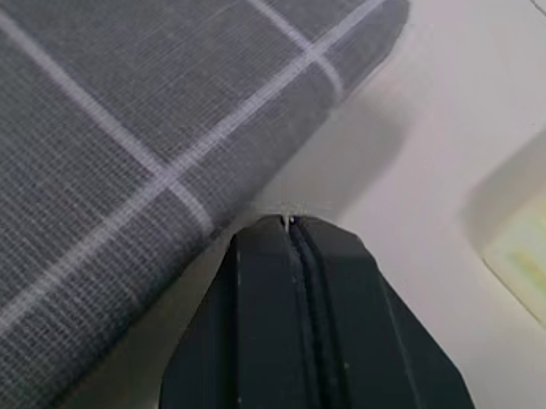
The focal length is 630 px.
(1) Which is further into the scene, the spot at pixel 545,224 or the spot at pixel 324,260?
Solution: spot at pixel 545,224
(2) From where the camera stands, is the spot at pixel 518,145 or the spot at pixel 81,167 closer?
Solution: spot at pixel 81,167
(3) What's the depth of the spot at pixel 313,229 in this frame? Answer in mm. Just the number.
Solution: 90
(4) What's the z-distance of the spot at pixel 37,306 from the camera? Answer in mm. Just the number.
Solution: 73
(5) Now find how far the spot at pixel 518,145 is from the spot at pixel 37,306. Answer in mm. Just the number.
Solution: 131
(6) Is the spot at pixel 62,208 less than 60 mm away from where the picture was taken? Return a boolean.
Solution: false
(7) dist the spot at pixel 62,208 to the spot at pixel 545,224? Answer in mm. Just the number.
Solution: 113
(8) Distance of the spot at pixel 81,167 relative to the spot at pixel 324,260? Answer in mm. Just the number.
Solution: 35
